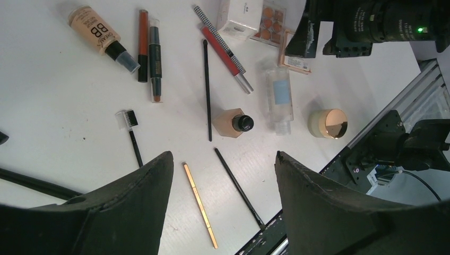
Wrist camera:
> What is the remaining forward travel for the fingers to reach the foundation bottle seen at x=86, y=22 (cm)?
Around 20.1 centimetres to go.
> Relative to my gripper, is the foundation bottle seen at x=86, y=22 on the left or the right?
Left.
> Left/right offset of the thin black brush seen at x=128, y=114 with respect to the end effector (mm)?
For the thin black brush seen at x=128, y=114: 140 millimetres left.
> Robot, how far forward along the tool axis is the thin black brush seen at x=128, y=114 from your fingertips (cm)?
About 14.5 centimetres, forward only.
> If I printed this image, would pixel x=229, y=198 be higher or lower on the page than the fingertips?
In the image, pixel x=229, y=198 appears lower than the fingertips.
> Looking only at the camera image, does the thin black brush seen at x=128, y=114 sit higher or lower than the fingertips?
In the camera image, the thin black brush seen at x=128, y=114 appears higher than the fingertips.
